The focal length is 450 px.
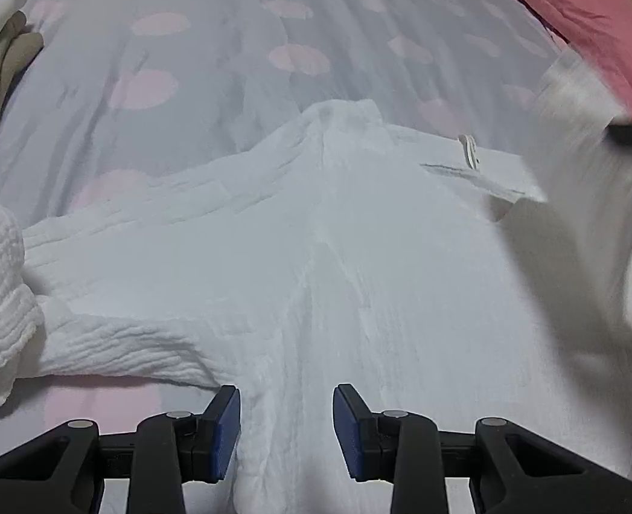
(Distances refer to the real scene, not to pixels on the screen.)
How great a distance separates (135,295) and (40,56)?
0.347m

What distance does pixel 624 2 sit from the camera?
2.612ft

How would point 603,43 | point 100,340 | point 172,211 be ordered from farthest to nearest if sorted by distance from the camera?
1. point 603,43
2. point 172,211
3. point 100,340

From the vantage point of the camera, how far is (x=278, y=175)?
1.194 feet

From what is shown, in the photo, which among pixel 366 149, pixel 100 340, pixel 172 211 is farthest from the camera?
pixel 366 149

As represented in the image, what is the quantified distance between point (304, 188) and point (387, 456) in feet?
0.933

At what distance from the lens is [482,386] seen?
0.289 m

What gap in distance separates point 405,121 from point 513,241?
0.174m

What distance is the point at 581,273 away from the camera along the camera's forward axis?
0.395 meters

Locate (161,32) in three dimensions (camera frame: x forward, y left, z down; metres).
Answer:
(0.471, 0.183, -0.276)

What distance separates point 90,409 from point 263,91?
0.342m

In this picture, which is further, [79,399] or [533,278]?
[533,278]

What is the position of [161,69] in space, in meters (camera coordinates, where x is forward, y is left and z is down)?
(0.425, 0.160, -0.201)

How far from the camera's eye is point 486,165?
1.502 ft

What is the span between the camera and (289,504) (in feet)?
0.716

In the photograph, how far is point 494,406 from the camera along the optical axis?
0.929 ft

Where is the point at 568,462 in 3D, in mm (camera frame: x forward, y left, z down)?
(72, -51, 40)

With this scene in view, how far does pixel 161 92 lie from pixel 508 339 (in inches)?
15.11

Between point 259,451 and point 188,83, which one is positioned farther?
point 188,83

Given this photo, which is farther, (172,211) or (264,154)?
(264,154)

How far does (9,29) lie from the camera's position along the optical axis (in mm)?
360

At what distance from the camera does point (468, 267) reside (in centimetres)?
35.1

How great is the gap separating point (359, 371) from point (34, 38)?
19.34 inches
